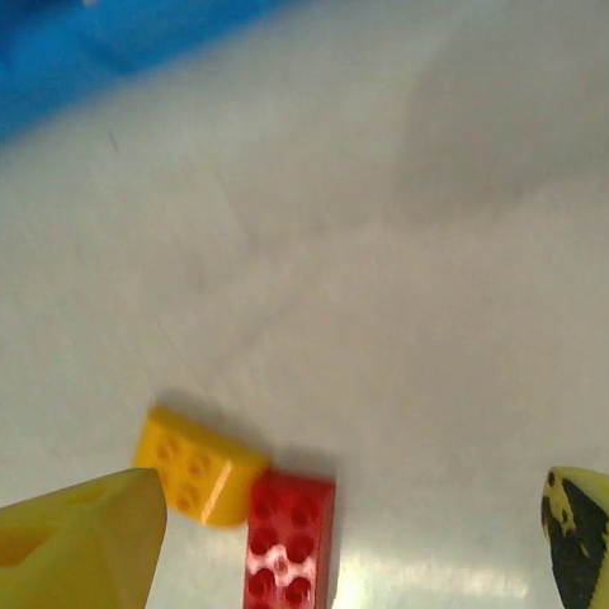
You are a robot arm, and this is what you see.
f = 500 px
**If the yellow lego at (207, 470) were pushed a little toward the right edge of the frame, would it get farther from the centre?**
No

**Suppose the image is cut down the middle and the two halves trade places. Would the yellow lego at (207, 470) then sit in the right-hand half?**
Yes

